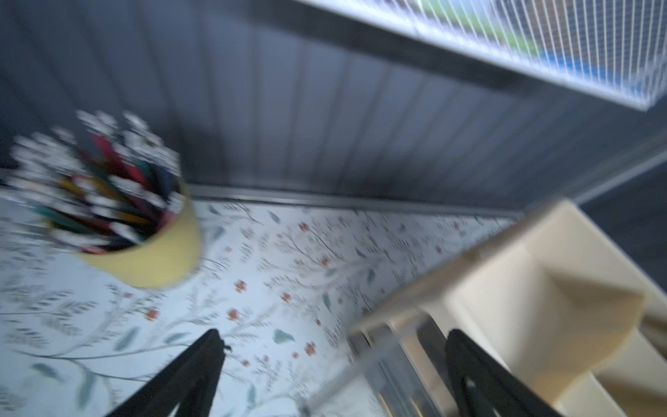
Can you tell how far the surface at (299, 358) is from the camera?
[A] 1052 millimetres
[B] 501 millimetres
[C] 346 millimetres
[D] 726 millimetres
[C] 346 millimetres
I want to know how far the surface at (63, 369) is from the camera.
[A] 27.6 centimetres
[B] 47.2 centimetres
[A] 27.6 centimetres
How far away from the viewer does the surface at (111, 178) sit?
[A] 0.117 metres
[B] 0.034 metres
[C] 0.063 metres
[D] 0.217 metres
[D] 0.217 metres
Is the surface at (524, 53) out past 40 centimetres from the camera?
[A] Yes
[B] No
[B] No
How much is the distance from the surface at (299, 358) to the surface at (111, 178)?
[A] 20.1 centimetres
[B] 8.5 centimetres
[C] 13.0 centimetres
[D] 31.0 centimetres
[D] 31.0 centimetres
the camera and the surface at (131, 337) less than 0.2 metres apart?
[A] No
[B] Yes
[A] No
